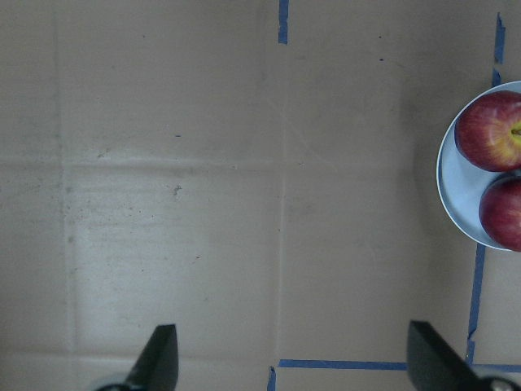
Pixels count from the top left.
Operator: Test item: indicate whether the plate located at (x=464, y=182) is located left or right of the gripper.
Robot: Right.
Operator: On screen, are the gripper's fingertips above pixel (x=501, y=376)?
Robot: Yes.
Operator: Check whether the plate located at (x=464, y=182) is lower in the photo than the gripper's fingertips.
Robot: No.
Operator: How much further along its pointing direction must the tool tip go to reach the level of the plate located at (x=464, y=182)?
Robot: ~10.4 inches.
